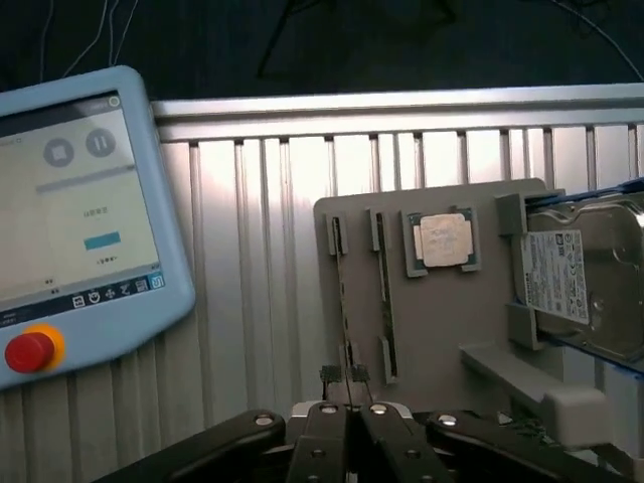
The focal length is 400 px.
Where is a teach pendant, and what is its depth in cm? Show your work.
Pixel: (81, 221)
Edge pixels: (37, 84), (103, 362)
Size in pixels = √((103 − 37)² + (362 − 84)²) = 286 px
Actual size ≈ 22.9 cm
Distance = focal length × actual size / size in pixels = 400 × 22.9 / 286 = 32.0 cm
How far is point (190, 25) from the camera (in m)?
1.197
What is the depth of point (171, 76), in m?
1.196
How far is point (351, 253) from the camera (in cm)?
34.5
